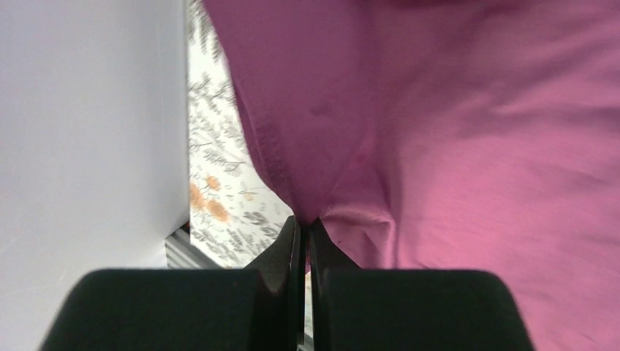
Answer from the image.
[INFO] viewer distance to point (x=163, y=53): 0.280 meters
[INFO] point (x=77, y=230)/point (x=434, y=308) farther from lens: Point (x=77, y=230)
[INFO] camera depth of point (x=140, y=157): 0.332 meters
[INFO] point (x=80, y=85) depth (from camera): 0.239 meters
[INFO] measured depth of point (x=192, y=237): 0.418 meters
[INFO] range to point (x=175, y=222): 0.471 meters
